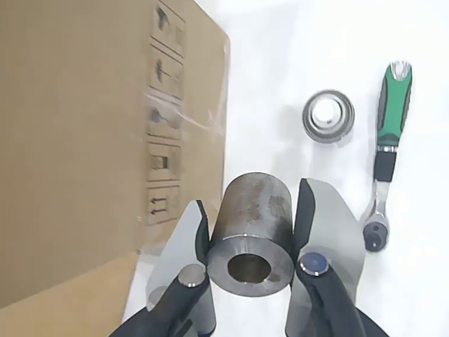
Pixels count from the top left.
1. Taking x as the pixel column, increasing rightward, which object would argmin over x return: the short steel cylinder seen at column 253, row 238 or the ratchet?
the short steel cylinder
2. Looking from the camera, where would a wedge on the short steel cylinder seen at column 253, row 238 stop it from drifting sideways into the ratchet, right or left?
right
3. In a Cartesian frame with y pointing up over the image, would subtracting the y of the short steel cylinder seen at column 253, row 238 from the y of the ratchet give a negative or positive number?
positive
